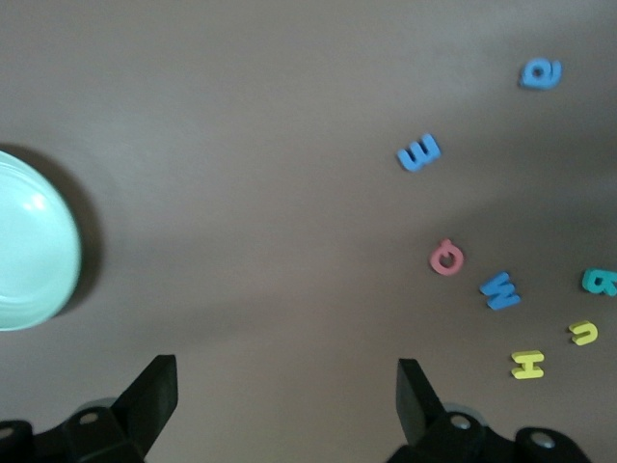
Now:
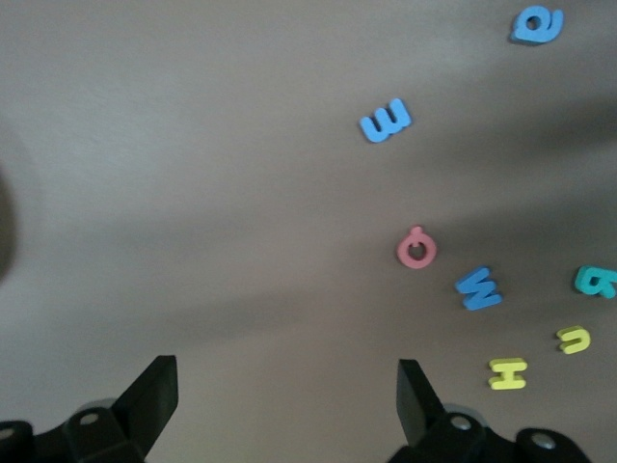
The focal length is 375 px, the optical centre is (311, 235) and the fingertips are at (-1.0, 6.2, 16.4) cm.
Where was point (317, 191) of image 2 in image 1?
[360, 211]
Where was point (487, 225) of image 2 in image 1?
[506, 236]
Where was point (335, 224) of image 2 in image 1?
[376, 239]
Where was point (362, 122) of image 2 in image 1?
[398, 154]
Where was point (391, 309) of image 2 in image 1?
[425, 310]
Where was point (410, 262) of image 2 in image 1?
[441, 270]
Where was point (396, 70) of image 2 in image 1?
[427, 111]
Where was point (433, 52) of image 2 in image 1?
[456, 96]
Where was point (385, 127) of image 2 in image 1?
[418, 157]
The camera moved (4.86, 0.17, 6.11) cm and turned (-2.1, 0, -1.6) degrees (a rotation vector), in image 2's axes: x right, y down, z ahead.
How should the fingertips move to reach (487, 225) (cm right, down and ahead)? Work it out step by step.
Match in image 1: (506, 236)
Lens distortion: small
Without the rotation = (506, 236) rotated by (2.1, 0, 1.6) degrees = (506, 228)
Parallax in x = 506 - 487 = 19 px
Pixels from centre = 506 - 311 = 195 px
Depth = (focal length * move right - pixels from centre * move ahead) / parallax = (375 * 4.86 - 195 * 6.11) / 19 = (1822.5 - 1191.45) / 19 = 631.05 / 19 = 33.2 cm
Right of the camera = (x - centre x) * depth / focal length = (487 - 311) * 33.2 / 375 = 15.6 cm
Down from the camera = (y - centre y) * depth / focal length = (225 - 235) * 33.2 / 375 = -0.9 cm
From the fingertips = (right, down, depth) - fingertips = (15.6, -0.9, 33.2) - (-1.0, 6.2, 16.4) = (16.6, -7.1, 16.8) cm
Is that point where the fingertips would close? no
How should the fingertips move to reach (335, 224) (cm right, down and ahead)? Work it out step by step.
Match in image 1: (376, 239)
Lens distortion: small
Without the rotation = (376, 239) rotated by (2.1, 0, 1.6) degrees = (376, 227)
Parallax in x = 376 - 335 = 41 px
Pixels from centre = 376 - 311 = 65 px
Depth = (focal length * move right - pixels from centre * move ahead) / parallax = (375 * 4.86 - 65 * 6.11) / 41 = (1822.5 - 397.15) / 41 = 1425.35 / 41 = 34.8 cm
Right of the camera = (x - centre x) * depth / focal length = (335 - 311) * 34.8 / 375 = 2.2 cm
Down from the camera = (y - centre y) * depth / focal length = (224 - 235) * 34.8 / 375 = -1.0 cm
From the fingertips = (right, down, depth) - fingertips = (2.2, -1.0, 34.8) - (-1.0, 6.2, 16.4) = (3.2, -7.2, 18.4) cm
Is that point where the fingertips would close? no
